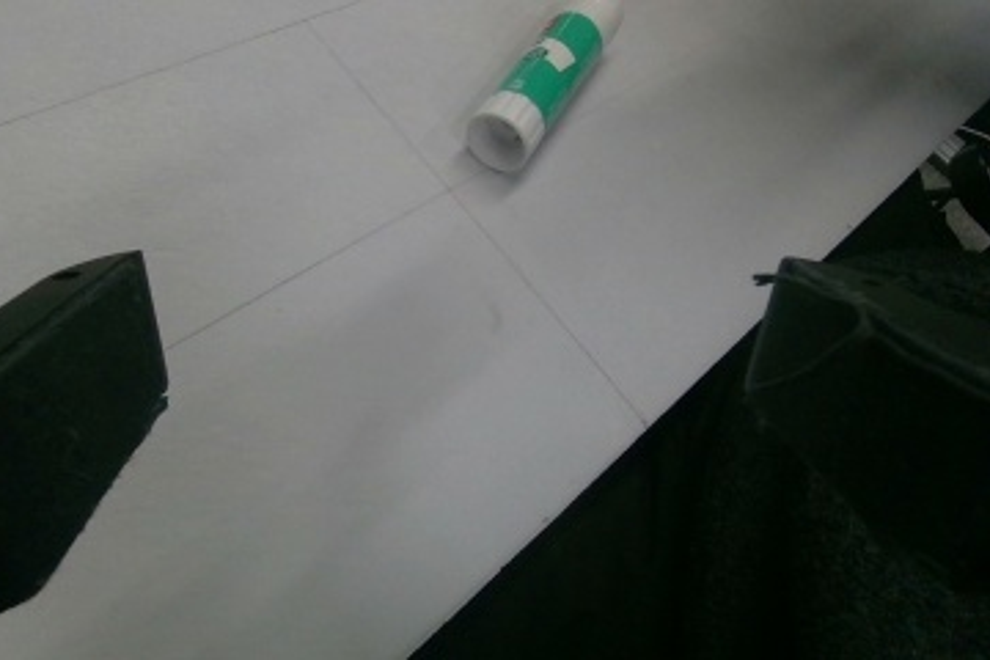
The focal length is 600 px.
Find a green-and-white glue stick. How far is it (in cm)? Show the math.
Location: (518, 114)
Edges: (523, 58), (570, 96)
Span in pixels = √((570 - 523)² + (96 - 58)²) = 60 px
Physical span ≈ 2.2 cm
Depth = focal length × physical span / span in pixels = 600 × 2.2 / 60 = 22.0 cm
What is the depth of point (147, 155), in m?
0.19
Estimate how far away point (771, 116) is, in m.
0.28
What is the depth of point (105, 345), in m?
0.07
